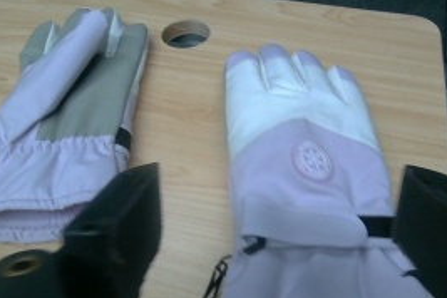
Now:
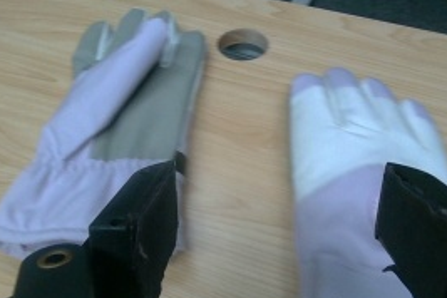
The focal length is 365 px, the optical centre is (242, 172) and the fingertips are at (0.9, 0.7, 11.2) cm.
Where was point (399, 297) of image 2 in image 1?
[319, 227]
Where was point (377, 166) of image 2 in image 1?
[301, 120]
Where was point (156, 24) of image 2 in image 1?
[95, 15]
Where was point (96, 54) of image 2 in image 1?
[43, 50]
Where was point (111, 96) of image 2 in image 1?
[55, 83]
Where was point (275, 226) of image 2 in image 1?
[216, 188]
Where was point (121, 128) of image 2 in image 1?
[67, 112]
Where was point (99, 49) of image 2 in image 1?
[46, 45]
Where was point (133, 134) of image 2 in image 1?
[79, 116]
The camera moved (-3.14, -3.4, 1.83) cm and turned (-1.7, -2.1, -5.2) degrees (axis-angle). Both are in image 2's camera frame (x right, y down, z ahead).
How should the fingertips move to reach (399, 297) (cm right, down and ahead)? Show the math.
Same point in image 1: (319, 227)
Lens distortion: small
Corrected for the turn = (319, 227) rotated by (1.7, 2.1, 5.2) degrees = (328, 224)
Parallax in y = 224 - 297 = -73 px
Pixels from centre = 224 - 172 = 52 px
Depth = (focal length * move down - pixels from centre * move ahead) / parallax = (365 * (-3.4) - 52 * 1.83) / (-73) = (-1241 - 95.16) / (-73) = -1336.16 / (-73) = 18.3 cm
Right of the camera = (x - centre x) * depth / focal length = (399 - 242) * 18.3 / 365 = 7.9 cm
Down from the camera = (y - centre y) * depth / focal length = (297 - 172) * 18.3 / 365 = 6.3 cm
From the fingertips = (right, down, depth) - fingertips = (7.9, 6.3, 18.3) - (0.9, 0.7, 11.2) = (7.0, 5.6, 7.1) cm
If I closed now, would that point be between the fingertips? no
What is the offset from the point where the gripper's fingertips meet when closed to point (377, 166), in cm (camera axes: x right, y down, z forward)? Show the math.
Same point in image 1: (301, 120)
Lens distortion: small
Corrected for the turn = (301, 120) rotated by (1.7, 2.1, 5.2) degrees = (320, 115)
Parallax in x = 320 - 377 = -57 px
Pixels from centre = 320 - 242 = 78 px
Depth = (focal length * move right - pixels from centre * move ahead) / parallax = (365 * (-3.14) - 78 * 1.83) / (-57) = (-1146.1 - 142.74) / (-57) = -1288.84 / (-57) = 22.6 cm
Right of the camera = (x - centre x) * depth / focal length = (377 - 242) * 22.6 / 365 = 8.4 cm
Down from the camera = (y - centre y) * depth / focal length = (166 - 172) * 22.6 / 365 = -0.4 cm
From the fingertips = (right, down, depth) - fingertips = (8.4, -0.4, 22.6) - (0.9, 0.7, 11.2) = (7.5, -1.1, 11.4) cm
If I closed now, would that point be between the fingertips? no
